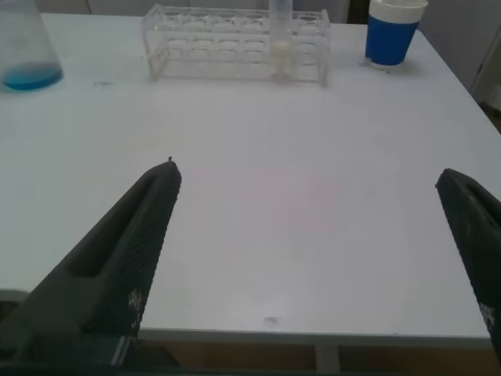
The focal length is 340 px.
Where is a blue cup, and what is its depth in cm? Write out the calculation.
Position in the image: (395, 15)
Endpoints: (367, 30), (413, 35)
Span in pixels = √((413 - 367)² + (35 - 30)²) = 46 px
Physical span ≈ 6.3 cm
Distance = focal length · physical span / span in pixels = 340 · 6.3 / 46 = 46.6 cm
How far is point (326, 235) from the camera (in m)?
0.283
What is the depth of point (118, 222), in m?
0.091
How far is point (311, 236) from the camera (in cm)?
28.1
